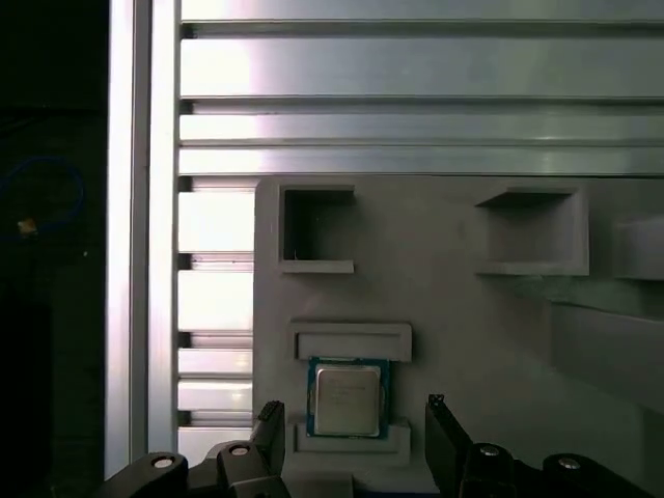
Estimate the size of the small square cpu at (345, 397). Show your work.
True size ≈ 3.7 cm
Edges: (308, 396), (388, 399)
Apparent size = √((388 − 308)² + (399 − 396)²) = 80 px
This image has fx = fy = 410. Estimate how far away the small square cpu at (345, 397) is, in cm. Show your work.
Depth = focal length × true size ÷ apparent size = 410 × 3.7 ÷ 80 = 19.0 cm
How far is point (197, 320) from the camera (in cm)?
20.9
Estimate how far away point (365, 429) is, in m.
0.187
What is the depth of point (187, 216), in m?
0.210
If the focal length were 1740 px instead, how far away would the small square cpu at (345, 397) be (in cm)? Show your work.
Depth = focal length × true size ÷ apparent size = 1740 × 3.7 ÷ 80 = 80.5 cm
